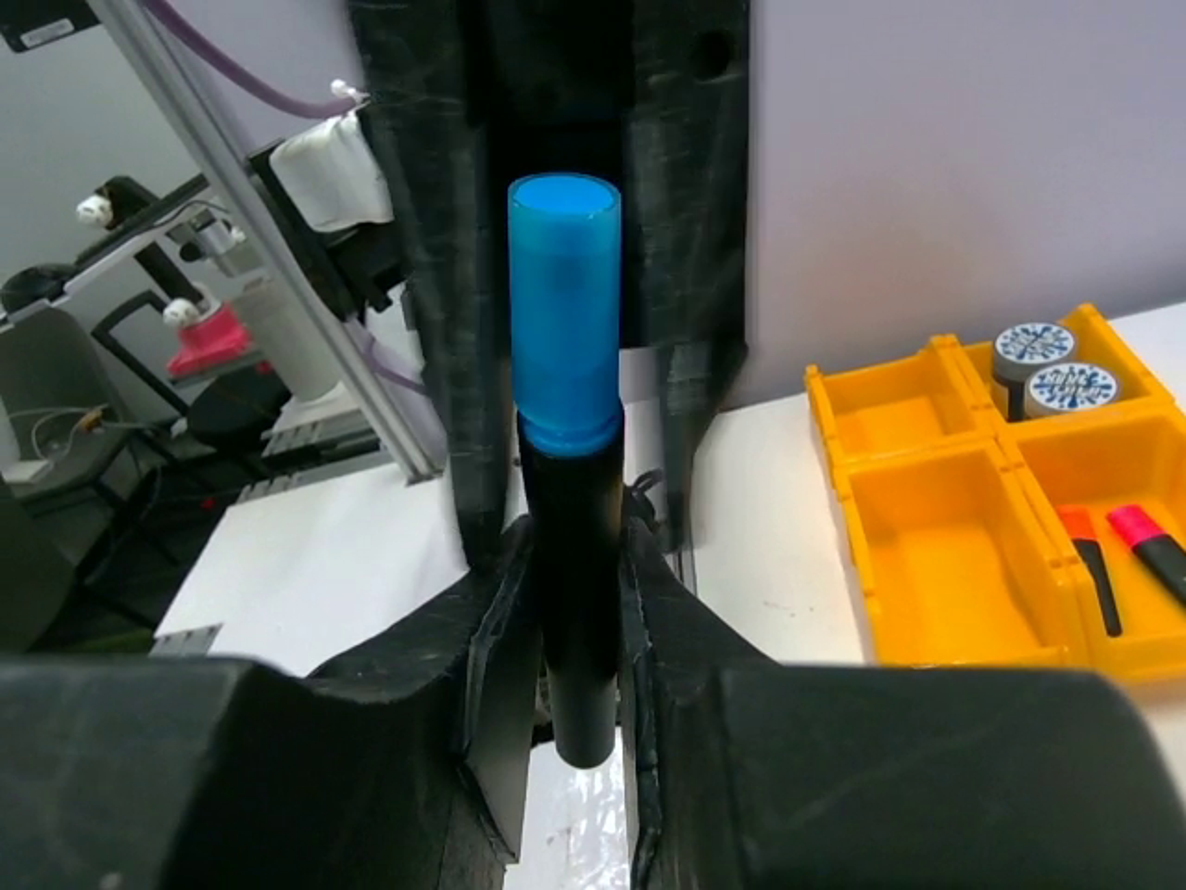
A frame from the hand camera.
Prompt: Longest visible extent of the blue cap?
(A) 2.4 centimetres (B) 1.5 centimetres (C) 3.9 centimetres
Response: (C) 3.9 centimetres

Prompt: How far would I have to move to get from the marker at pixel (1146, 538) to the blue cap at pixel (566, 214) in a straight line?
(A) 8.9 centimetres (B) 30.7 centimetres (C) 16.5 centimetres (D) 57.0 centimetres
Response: (D) 57.0 centimetres

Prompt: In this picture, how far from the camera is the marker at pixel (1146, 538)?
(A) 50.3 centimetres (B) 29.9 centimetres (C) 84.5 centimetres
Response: (A) 50.3 centimetres

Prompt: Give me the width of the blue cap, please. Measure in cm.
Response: 1.5 centimetres

